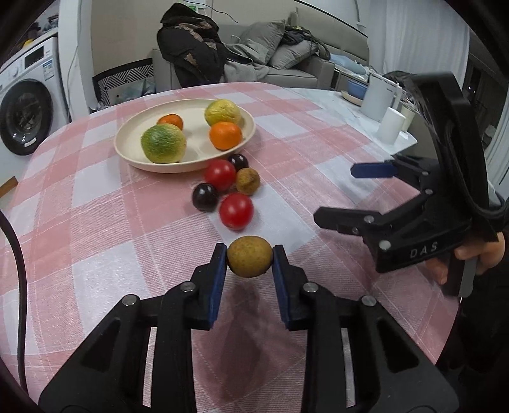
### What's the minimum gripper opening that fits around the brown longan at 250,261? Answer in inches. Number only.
1.0

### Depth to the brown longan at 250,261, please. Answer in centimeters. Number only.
10.4

